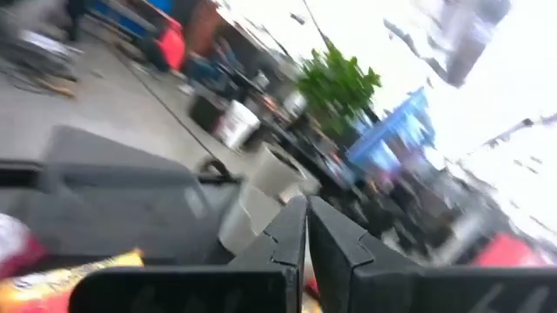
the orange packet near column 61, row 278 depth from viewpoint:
22.7 cm.
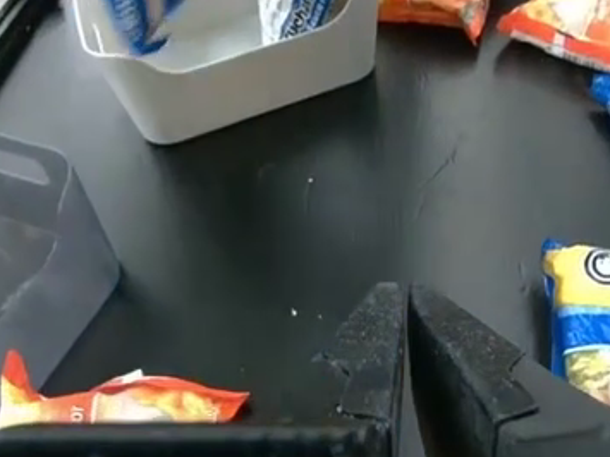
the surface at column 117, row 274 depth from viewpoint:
32.5 cm.
